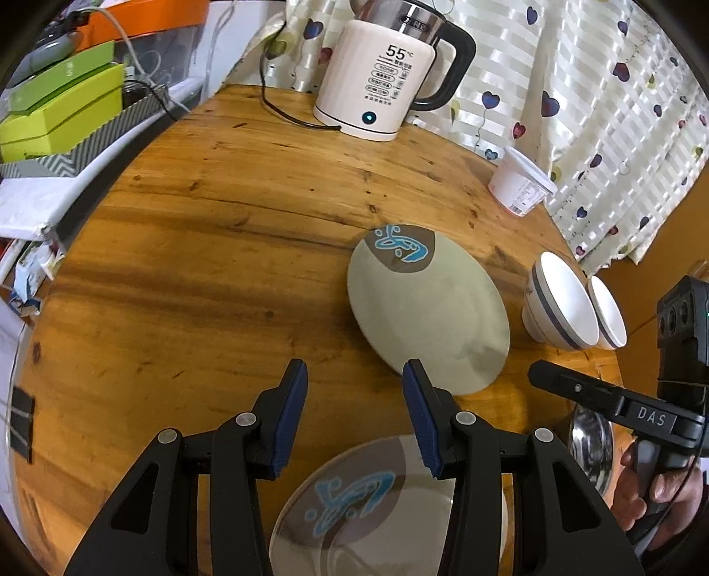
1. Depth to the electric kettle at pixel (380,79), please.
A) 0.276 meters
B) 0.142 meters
A)
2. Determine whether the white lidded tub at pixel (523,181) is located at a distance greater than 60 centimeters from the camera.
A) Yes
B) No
B)
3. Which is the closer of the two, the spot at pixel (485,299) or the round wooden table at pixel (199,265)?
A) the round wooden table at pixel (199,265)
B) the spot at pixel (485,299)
A)
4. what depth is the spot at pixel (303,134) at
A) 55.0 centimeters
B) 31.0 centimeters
B)
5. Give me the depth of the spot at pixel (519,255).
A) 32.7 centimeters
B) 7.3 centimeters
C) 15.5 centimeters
A)
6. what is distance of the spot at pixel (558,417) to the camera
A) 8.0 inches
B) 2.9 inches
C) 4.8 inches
A)
